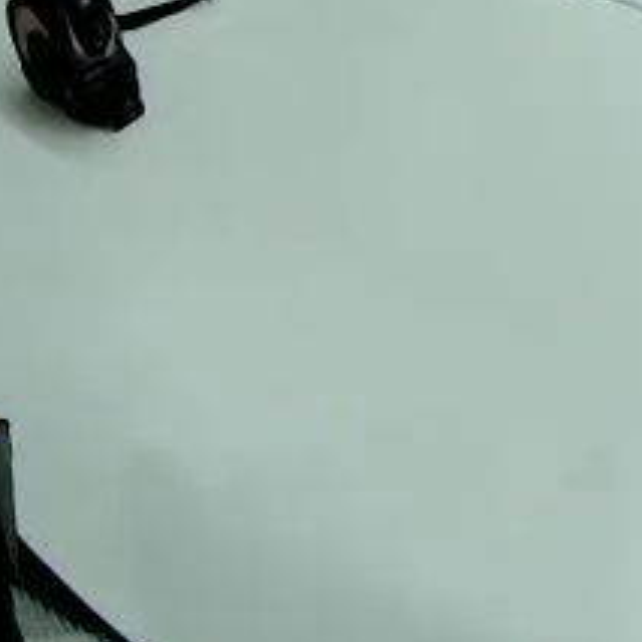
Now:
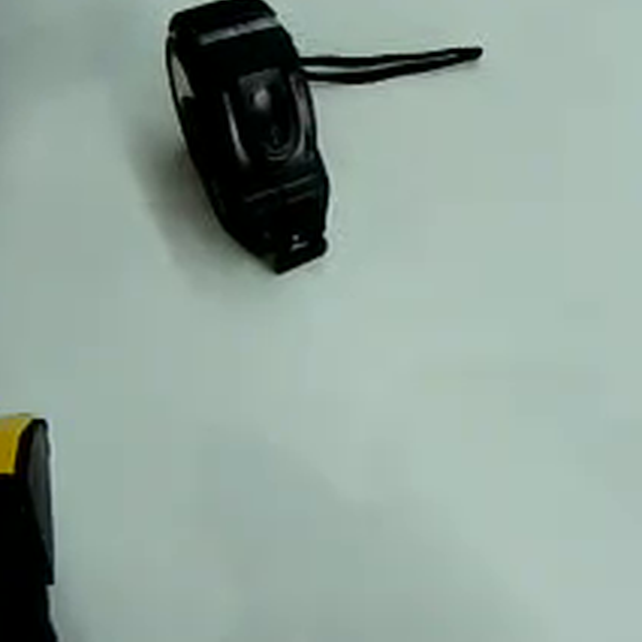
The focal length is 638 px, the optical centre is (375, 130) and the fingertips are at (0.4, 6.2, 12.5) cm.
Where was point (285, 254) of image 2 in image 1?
[119, 116]
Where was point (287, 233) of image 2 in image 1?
[120, 98]
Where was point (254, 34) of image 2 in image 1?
out of view
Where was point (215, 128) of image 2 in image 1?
[59, 39]
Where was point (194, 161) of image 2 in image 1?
[34, 88]
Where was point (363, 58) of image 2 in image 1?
[128, 14]
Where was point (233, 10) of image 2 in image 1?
out of view
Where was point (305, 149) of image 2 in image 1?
[117, 47]
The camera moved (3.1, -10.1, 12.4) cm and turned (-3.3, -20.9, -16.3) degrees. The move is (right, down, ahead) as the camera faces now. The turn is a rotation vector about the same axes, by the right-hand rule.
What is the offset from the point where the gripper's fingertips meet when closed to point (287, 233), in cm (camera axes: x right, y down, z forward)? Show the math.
Same point in image 1: (120, 98)
Lens distortion: large, but it mostly cancels out here
With the camera's turn undone = (120, 98) rotated by (3.3, 20.9, 16.3) degrees = (384, 30)
Disparity in y = 30 − 233 = -203 px
Pixels from centre = 30 − 130 = -100 px
Depth = (focal length × move down − pixels from centre × move ahead) ÷ disparity = (638 × (-10.1) − (-100) × 12.4) ÷ (-203) = (-6443.8 − (-1240)) ÷ (-203) = -5203.8 ÷ (-203) = 25.6 cm
Right of the camera = (x − centre x) × depth ÷ focal length = (287 − 375) × 25.6 ÷ 638 = -3.5 cm
Down from the camera = (y − centre y) × depth ÷ focal length = (233 − 130) × 25.6 ÷ 638 = 4.1 cm
Offset = (right, down, depth) − fingertips = (-3.5, 4.1, 25.6) − (0.4, 6.2, 12.5) = (-3.9, -2.1, 13.1) cm
Would the fingertips close on that exact spot? no
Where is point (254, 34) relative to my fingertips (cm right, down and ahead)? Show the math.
Same point in image 1: out of view, so can't triangulate
Depth ≈ 23.3 cm
Right of the camera = (x − centre x) × depth ÷ focal length = (254 − 375) × 23.3 ÷ 638 = -4.4 cm
Down from the camera = (y − centre y) × depth ÷ focal length = (34 − 130) × 23.3 ÷ 638 = -3.5 cm
Offset = (right, down, depth) − fingertips = (-4.4, -3.5, 23.3) − (0.4, 6.2, 12.5) = (-4.8, -9.7, 10.8) cm
Would the fingertips close on that exact spot? no
